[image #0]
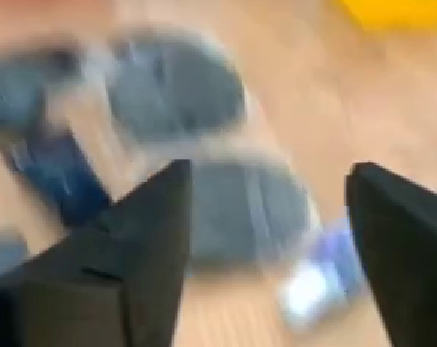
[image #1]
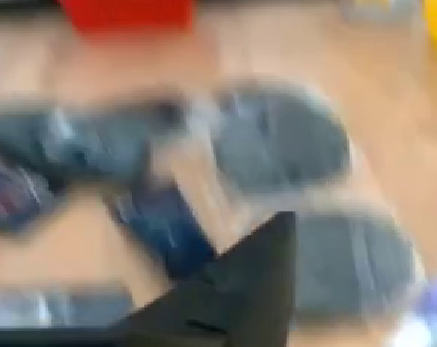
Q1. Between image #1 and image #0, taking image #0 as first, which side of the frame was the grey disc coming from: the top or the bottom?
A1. the top

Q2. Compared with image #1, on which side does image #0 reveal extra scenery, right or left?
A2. right

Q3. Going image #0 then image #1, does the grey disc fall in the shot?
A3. yes

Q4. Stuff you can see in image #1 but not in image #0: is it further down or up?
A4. up

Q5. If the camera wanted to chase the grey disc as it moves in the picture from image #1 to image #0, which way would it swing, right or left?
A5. left

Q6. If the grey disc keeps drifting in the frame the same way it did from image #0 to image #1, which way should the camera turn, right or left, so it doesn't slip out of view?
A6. right

